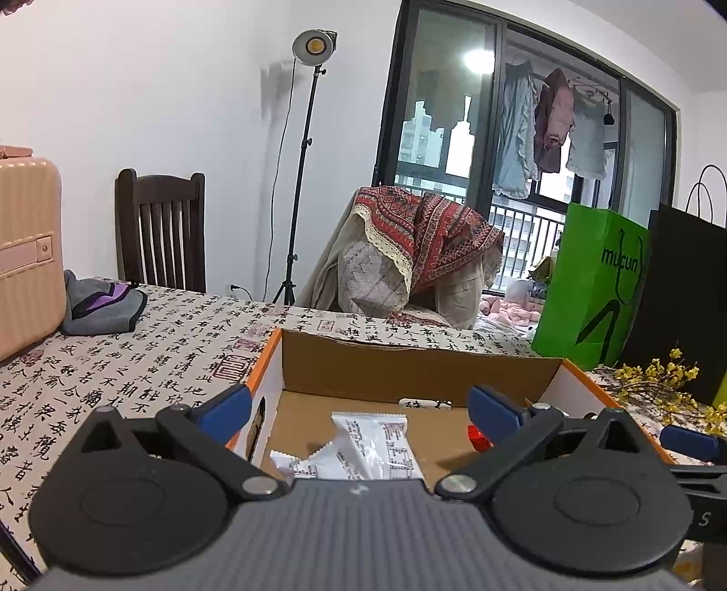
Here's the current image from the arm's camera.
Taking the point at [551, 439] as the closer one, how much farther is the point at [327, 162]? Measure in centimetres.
154 cm

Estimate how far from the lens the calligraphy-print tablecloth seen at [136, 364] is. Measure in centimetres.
33 cm

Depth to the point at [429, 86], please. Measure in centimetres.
172 cm

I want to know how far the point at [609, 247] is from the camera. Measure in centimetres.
42 cm

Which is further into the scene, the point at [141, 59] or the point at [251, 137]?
the point at [251, 137]

